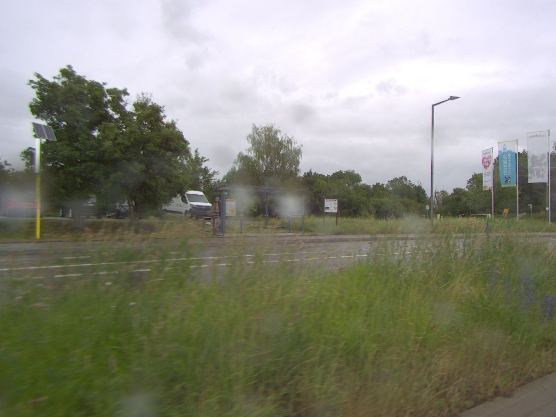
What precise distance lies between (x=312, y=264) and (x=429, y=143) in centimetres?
2110

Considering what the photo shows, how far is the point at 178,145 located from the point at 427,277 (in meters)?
13.9

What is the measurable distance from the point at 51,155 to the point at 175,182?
4882mm

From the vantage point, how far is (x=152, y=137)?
14.8 m

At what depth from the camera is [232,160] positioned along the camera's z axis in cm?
4144

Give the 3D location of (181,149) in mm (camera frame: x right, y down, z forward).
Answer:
(-4547, -2684, 16410)

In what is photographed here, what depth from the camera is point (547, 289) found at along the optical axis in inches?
162

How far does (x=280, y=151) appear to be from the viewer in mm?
40809

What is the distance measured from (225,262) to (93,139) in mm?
12427

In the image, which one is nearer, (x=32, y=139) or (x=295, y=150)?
(x=32, y=139)

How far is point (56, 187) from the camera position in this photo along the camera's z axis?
46.5ft

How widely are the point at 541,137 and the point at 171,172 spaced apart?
28675mm

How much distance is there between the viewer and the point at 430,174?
72.3 ft

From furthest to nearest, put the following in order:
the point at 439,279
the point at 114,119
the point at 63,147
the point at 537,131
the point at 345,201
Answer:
the point at 345,201 > the point at 537,131 > the point at 114,119 > the point at 63,147 > the point at 439,279

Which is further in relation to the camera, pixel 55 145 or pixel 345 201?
pixel 345 201

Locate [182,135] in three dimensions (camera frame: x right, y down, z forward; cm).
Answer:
(-471, -344, 1715)

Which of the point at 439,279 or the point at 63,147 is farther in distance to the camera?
the point at 63,147

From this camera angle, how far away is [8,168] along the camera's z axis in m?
29.9

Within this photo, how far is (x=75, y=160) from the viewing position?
14.7 meters

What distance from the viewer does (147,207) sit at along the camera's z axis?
1610 cm

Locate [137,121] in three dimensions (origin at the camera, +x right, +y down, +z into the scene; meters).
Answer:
(-5.89, -3.51, 14.76)

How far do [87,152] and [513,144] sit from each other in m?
33.4

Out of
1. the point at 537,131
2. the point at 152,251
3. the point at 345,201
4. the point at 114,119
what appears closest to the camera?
the point at 152,251
